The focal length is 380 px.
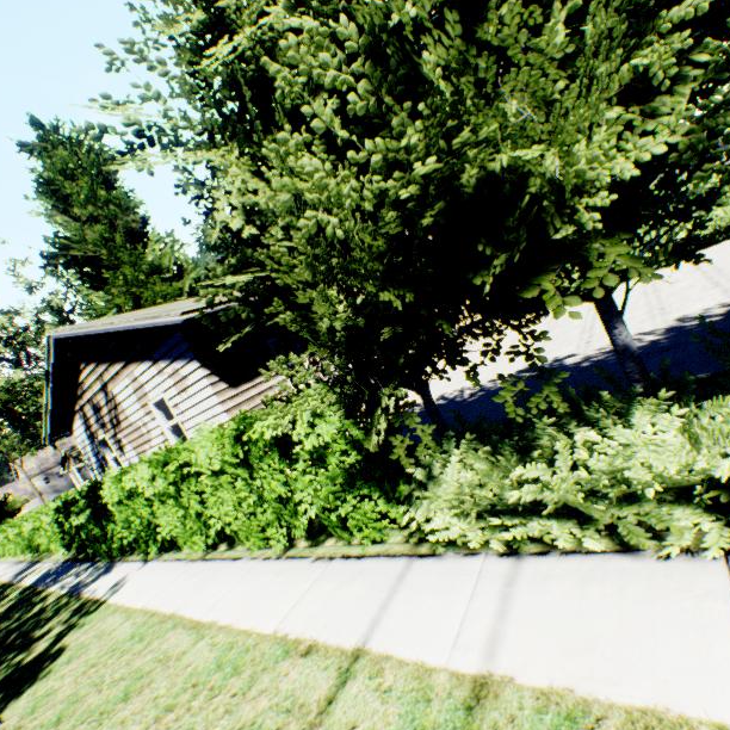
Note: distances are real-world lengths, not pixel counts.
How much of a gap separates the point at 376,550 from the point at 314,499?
108cm

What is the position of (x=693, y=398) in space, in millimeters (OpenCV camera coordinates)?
(2657, 278, 3081)

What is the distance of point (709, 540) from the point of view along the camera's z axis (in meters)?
2.61

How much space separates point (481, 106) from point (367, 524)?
4.28 m

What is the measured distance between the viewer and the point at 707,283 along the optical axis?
28.5 feet

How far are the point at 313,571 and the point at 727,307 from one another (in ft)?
27.2

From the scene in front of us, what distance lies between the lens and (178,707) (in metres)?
3.74

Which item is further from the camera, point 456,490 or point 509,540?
point 456,490

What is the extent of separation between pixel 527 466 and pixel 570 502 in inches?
17.1

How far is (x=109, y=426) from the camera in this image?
12593 mm

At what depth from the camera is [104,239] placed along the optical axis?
20.2 metres

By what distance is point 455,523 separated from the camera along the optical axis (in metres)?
4.09

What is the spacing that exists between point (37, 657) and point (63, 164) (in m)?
22.1

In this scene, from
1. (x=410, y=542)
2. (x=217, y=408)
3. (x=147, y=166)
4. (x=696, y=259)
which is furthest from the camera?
(x=217, y=408)

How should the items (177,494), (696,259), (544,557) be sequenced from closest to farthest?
(696,259) → (544,557) → (177,494)

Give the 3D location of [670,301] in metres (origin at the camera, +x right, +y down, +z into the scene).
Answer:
(7.00, -1.45, 8.75)

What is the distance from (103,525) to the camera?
1062 cm

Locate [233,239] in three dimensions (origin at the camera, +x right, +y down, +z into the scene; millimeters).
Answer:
(-1533, -1459, 4467)

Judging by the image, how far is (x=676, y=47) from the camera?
73.7 inches

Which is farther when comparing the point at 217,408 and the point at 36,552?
the point at 36,552

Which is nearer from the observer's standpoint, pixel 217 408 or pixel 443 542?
pixel 443 542

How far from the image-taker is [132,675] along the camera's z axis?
4.68 m

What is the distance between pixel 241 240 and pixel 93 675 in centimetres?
617
